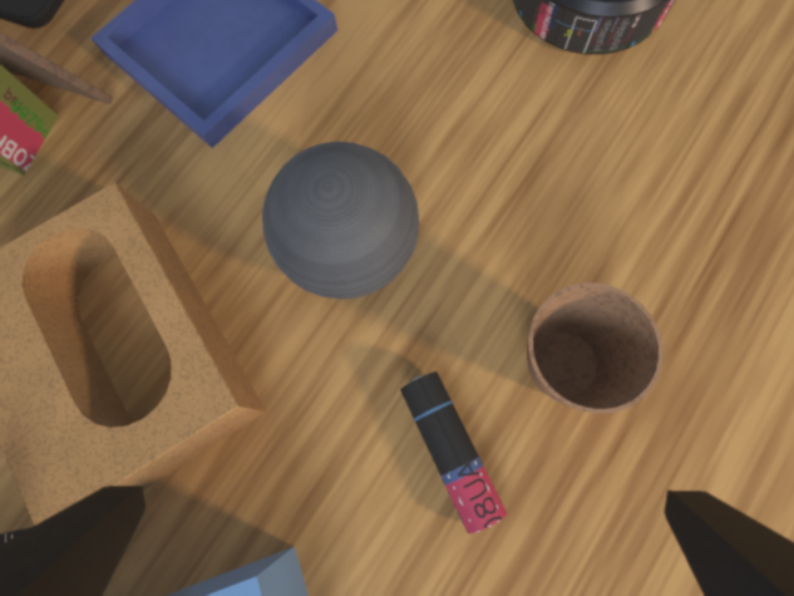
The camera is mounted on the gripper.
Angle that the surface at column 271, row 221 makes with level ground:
53 degrees
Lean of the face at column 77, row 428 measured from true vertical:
90 degrees
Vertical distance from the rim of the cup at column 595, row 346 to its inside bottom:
0.048 m
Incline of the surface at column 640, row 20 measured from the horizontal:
90 degrees
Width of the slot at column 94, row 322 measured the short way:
0.041 m
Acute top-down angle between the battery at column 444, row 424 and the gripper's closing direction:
64 degrees
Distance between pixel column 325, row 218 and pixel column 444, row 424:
0.097 m
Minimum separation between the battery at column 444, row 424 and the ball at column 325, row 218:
0.041 m
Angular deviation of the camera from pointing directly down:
15 degrees
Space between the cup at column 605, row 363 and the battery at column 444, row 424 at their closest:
0.035 m
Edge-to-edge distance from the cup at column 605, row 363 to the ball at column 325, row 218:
0.057 m
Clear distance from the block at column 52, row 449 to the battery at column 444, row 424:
0.062 m
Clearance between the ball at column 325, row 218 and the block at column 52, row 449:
0.041 m
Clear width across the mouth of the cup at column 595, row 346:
0.045 m
